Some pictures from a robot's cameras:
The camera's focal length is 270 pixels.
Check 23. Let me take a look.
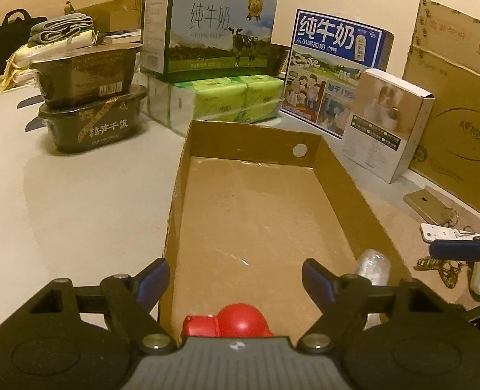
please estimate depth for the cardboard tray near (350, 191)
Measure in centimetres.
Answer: 32.9
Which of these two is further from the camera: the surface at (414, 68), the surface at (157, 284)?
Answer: surface at (414, 68)
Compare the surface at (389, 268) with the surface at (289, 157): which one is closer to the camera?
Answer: surface at (389, 268)
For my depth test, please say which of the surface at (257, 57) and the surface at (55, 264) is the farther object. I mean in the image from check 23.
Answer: surface at (257, 57)
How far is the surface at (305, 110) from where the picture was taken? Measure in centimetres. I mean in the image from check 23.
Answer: 64.3
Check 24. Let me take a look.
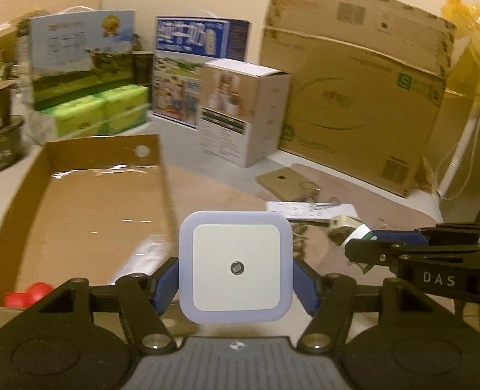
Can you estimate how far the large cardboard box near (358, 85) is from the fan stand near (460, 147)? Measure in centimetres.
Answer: 64.3
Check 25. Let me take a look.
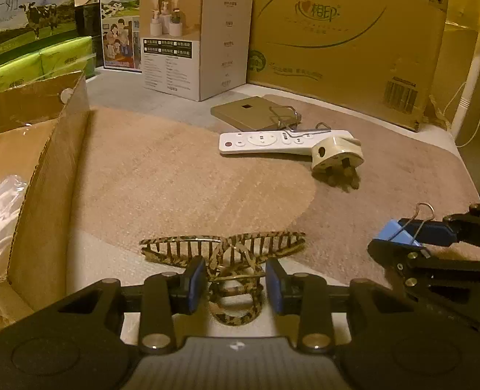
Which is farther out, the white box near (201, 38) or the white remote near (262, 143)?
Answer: white box
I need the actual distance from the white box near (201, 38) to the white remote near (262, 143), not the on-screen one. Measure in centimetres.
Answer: 18.5
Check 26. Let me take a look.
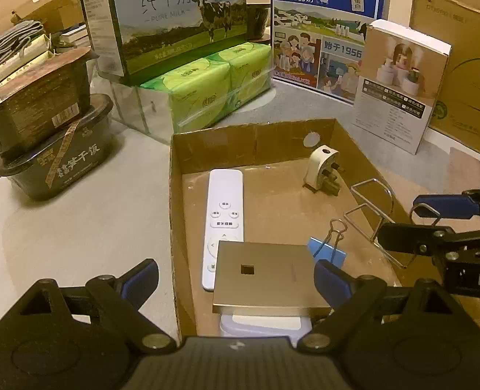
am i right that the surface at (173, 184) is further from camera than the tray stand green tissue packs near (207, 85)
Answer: no
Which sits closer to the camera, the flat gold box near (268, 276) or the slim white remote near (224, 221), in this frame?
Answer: flat gold box
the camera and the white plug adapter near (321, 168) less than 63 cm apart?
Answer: yes
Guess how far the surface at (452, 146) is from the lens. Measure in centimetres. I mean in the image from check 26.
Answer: 40.5
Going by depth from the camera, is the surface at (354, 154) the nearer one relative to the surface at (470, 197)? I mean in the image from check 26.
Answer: no
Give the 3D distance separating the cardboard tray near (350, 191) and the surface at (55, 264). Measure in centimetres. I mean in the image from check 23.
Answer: 35.7
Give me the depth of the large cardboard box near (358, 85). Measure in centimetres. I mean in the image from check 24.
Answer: 47.6
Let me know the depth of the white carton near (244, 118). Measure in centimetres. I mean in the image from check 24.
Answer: 48.5
